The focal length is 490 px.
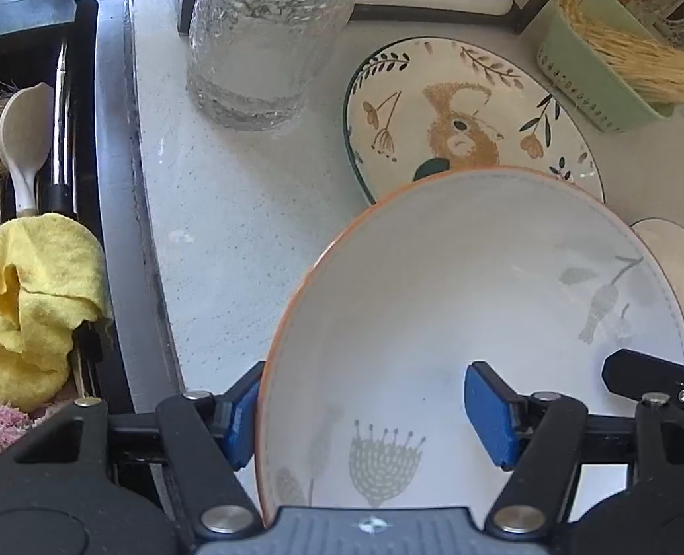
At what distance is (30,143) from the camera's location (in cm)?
26.7

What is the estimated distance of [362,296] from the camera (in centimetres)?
15.3

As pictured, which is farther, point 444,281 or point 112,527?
point 444,281

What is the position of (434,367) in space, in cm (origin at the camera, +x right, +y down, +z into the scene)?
(3.2, 3.2, 17.0)

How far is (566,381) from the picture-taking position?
18.2 centimetres

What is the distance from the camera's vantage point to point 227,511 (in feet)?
0.207

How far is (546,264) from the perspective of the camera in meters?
0.177

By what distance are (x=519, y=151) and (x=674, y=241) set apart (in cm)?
14.0

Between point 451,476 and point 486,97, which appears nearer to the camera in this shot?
point 451,476

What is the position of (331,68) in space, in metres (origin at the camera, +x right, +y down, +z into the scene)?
(-0.008, -0.133, 0.298)

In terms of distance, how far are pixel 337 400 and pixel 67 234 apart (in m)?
0.168

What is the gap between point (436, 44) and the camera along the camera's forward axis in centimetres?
29.7

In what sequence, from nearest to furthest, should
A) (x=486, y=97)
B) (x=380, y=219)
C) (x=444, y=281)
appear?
(x=380, y=219), (x=444, y=281), (x=486, y=97)

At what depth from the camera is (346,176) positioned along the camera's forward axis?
0.897 ft

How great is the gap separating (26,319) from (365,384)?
162 millimetres

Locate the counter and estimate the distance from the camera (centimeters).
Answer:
(215, 211), 24.3 centimeters

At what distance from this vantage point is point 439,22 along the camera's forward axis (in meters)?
0.345

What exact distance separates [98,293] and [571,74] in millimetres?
361
